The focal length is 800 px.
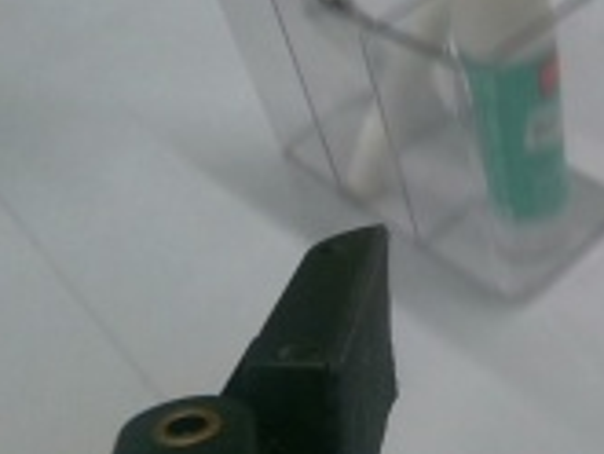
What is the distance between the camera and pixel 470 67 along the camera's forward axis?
172mm

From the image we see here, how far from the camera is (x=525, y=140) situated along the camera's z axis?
19.1 centimetres

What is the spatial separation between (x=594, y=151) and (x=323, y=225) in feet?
0.330

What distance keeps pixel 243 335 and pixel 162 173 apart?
0.098m

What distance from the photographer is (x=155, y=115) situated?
1.177 feet

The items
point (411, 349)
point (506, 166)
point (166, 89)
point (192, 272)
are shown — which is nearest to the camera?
point (506, 166)

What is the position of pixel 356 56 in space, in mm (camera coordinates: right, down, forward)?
(15, -44, 210)

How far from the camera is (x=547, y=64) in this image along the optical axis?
0.182 metres

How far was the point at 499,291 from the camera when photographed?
0.229m

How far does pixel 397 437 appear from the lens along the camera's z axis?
20.9 cm

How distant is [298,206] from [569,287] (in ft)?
0.342

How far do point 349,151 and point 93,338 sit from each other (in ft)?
0.330

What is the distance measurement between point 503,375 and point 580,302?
0.108 ft

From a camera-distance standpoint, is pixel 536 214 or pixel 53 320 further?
pixel 53 320

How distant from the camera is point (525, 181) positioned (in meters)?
0.200

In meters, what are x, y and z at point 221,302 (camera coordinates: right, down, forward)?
(-0.024, 0.024, 0.266)

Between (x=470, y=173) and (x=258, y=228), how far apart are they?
0.104m

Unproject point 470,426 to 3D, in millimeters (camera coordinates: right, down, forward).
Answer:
(44, 53, 204)

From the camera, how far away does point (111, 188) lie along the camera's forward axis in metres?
0.328

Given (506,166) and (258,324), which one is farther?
(258,324)

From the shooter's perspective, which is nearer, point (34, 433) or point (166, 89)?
point (34, 433)

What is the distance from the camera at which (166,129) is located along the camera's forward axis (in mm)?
347

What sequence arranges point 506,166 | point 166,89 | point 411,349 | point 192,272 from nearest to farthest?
1. point 506,166
2. point 411,349
3. point 192,272
4. point 166,89
